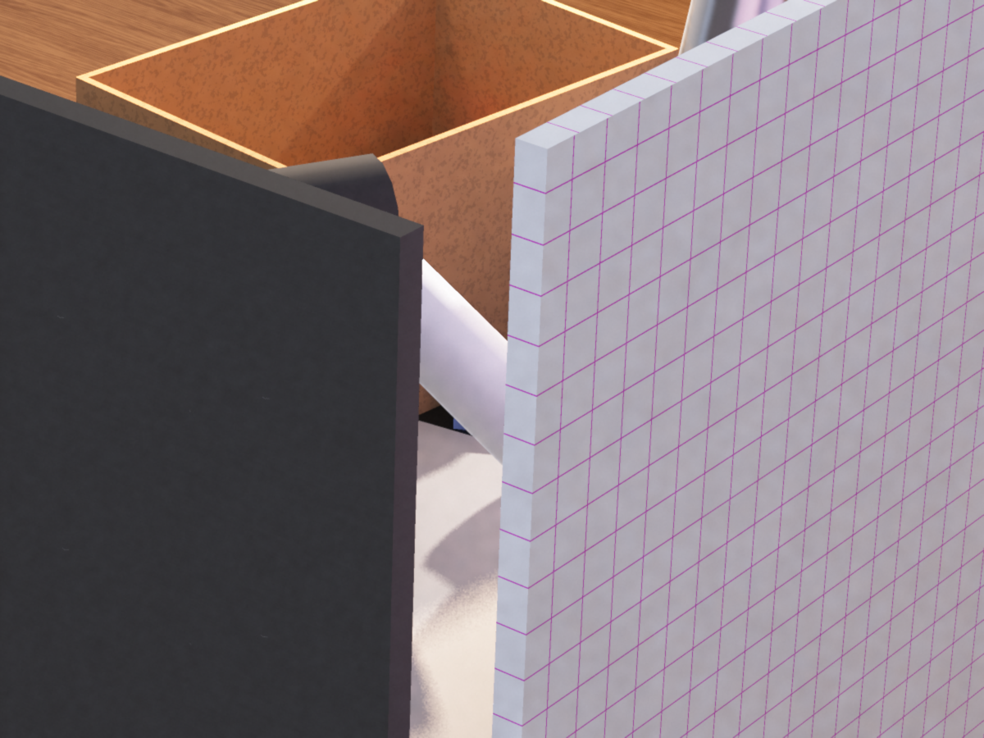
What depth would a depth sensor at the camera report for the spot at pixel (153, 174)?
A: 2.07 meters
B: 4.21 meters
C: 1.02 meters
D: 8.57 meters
A
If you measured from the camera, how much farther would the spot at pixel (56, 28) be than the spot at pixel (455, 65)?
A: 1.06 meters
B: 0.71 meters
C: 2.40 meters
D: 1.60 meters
C
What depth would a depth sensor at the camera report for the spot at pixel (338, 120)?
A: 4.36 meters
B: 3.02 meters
B
